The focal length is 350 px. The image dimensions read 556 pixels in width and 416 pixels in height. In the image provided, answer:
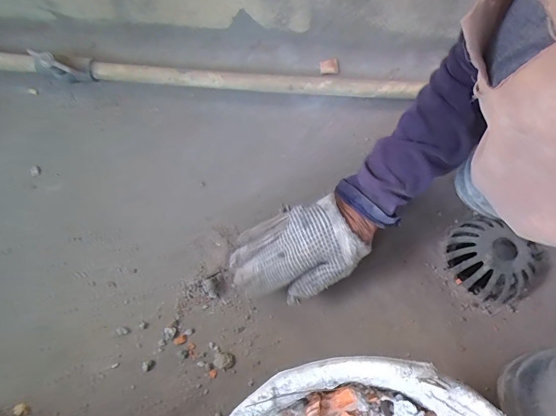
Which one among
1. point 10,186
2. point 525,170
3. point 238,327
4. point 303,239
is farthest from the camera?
point 10,186

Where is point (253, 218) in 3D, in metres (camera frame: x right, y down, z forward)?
(-0.034, 0.014, 0.489)

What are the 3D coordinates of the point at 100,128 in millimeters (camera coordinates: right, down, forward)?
(-275, -123, 546)

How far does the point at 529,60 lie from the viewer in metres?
0.158

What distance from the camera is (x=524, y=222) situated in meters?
0.255

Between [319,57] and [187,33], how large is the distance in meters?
0.213

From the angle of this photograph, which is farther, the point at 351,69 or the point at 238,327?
the point at 351,69

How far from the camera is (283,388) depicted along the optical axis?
25.1 centimetres

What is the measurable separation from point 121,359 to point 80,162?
0.290 meters

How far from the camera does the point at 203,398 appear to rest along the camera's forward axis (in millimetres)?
397

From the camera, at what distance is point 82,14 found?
54.6cm

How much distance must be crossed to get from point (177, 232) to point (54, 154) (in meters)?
0.234

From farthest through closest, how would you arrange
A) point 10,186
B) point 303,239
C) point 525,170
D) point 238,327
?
1. point 10,186
2. point 238,327
3. point 303,239
4. point 525,170

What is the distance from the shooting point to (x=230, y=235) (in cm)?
47.4

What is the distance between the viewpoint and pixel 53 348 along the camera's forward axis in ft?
1.378

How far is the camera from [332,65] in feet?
1.808

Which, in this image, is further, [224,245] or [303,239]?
[224,245]

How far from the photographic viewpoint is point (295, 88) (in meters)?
0.523

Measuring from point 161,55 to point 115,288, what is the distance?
1.235ft

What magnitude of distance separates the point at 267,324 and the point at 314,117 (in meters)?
0.314

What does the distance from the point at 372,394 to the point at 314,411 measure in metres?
0.050

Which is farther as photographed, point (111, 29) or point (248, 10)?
point (111, 29)

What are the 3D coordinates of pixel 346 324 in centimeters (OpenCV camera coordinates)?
(8.2, 14.0, 41.9)
